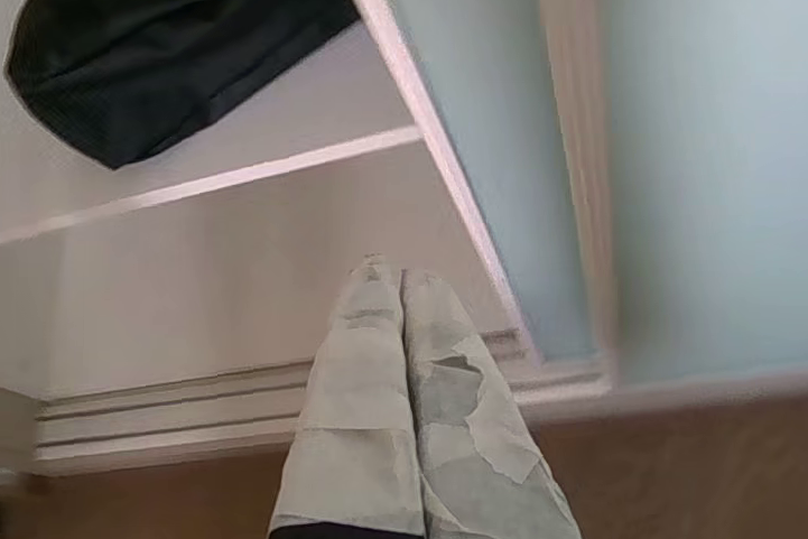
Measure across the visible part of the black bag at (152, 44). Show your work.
Actual span: about 21.4 cm
Opposite edges: (11, 44), (324, 44)
Apparent span = 324 - 11 = 313 px
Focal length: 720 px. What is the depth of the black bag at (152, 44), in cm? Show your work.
Distance = focal length * actual span / apparent span = 720 * 21.4 / 313 = 49.2 cm
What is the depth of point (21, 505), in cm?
114.3
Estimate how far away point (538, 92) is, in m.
0.336
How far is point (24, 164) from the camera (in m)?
0.616
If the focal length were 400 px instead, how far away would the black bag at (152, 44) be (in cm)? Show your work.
Distance = focal length * actual span / apparent span = 400 * 21.4 / 313 = 27.3 cm
